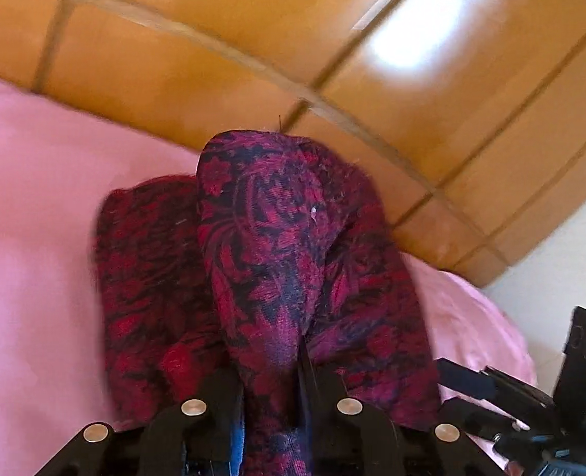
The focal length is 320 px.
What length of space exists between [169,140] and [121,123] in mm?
83

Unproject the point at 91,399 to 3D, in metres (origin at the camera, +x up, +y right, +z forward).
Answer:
(-0.106, -0.133, 0.160)

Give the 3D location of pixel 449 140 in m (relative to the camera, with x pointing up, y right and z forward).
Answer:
(0.197, 0.312, 0.558)

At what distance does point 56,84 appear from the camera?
1.050 feet

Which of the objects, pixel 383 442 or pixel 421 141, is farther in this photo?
pixel 421 141

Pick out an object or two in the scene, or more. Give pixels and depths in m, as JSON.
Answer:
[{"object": "glossy wooden headboard", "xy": [323, 15], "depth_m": 0.365}]

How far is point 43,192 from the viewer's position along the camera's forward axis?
0.233m

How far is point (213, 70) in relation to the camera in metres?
0.393

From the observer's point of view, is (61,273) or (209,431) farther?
(61,273)

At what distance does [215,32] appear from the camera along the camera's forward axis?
1.156 ft

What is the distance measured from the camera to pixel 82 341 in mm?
181

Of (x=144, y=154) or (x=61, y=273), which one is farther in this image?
(x=144, y=154)

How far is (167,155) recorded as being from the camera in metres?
0.409

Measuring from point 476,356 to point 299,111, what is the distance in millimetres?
638

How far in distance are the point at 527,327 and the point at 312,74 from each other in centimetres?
138.4

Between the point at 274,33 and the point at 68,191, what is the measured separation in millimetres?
330

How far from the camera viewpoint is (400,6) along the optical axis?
0.359 m

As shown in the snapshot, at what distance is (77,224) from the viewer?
0.240 metres
